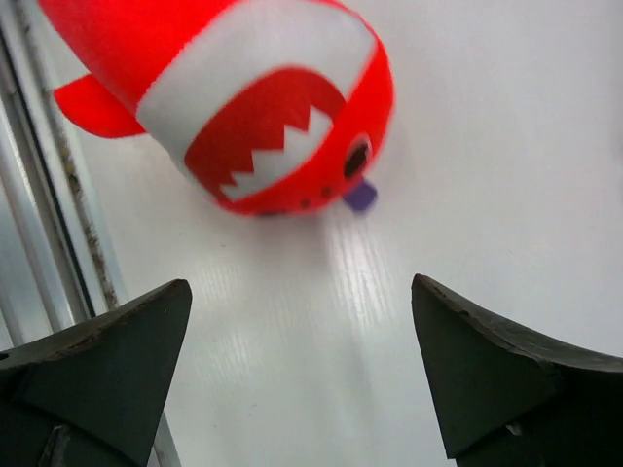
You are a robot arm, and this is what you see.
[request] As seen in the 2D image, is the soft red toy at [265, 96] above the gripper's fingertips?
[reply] Yes.
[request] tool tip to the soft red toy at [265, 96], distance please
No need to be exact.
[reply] I'd put it at 72 millimeters.
